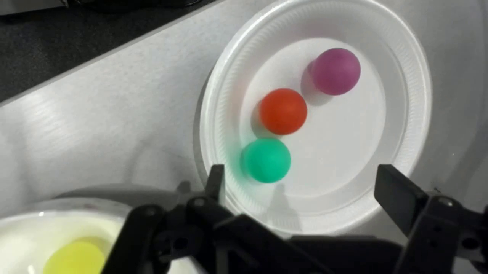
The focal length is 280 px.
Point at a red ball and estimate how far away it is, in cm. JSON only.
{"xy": [283, 111], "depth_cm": 22.3}
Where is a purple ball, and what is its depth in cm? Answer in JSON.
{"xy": [336, 71], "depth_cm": 22.2}
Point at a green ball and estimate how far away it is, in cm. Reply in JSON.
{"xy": [267, 160], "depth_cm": 22.5}
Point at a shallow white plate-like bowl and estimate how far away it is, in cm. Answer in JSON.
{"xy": [414, 95], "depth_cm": 26.1}
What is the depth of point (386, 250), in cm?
9.0
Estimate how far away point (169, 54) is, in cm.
22.2
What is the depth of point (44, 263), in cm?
21.6
